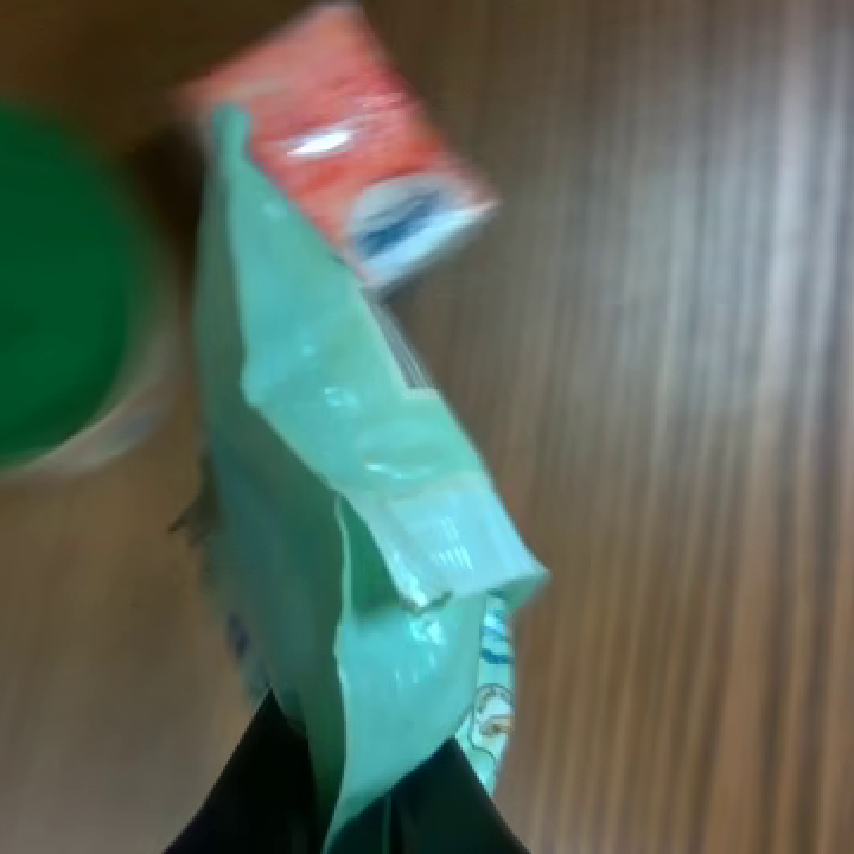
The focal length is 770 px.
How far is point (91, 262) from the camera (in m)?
0.14
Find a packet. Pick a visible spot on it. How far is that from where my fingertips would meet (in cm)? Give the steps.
Where the fingertips would meet: at (354, 707), depth ≈ 9.5 cm
Packet: at (349, 150), depth ≈ 20.4 cm
Ahead = object depth − fingertip depth = 20.4 − 9.5 = 10.9 cm
Right of the fingertips ≈ -0.1 cm
Down from the fingertips ≈ -10.8 cm
Straight-line distance = √(ahead² + right² + down²) = √(10.9² + (-0.1)² + (-10.8)²) = 15.3 cm
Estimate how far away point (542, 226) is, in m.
0.23
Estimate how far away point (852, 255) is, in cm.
24.5
